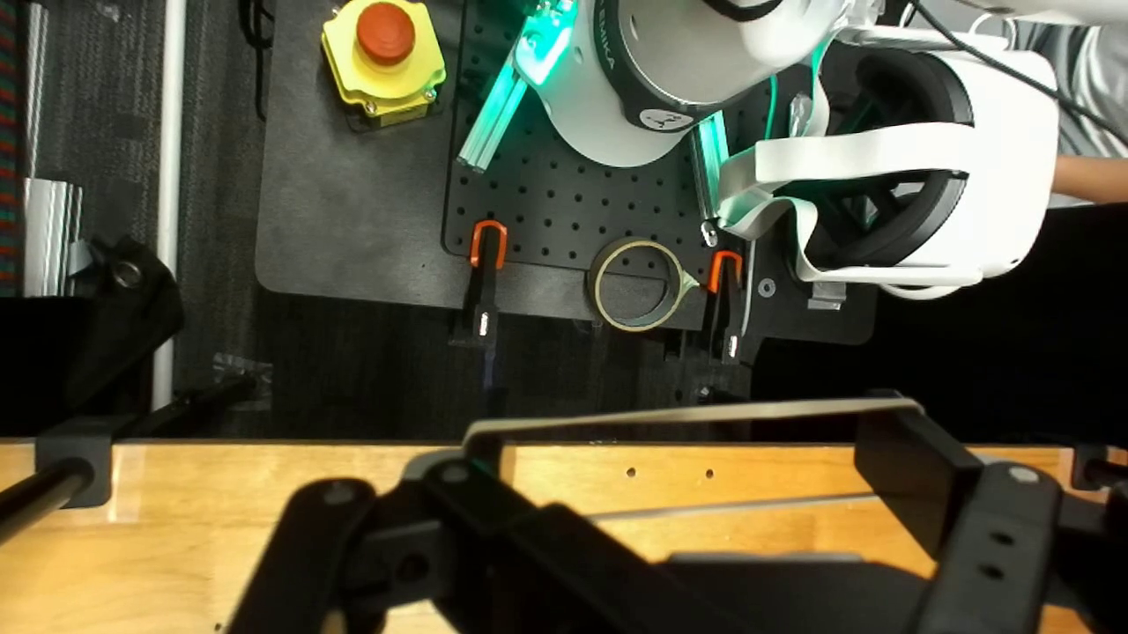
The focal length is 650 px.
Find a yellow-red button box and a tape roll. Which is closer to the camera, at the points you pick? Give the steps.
Yellow-red button box: pixel (387, 70), depth ≈ 48.6 cm
Tape roll: pixel (609, 298), depth ≈ 58.7 cm
Compare the depths: 48.6 < 58.7
Closer: yellow-red button box
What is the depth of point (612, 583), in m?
0.082
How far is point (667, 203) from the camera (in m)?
0.600
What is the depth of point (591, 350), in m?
1.457
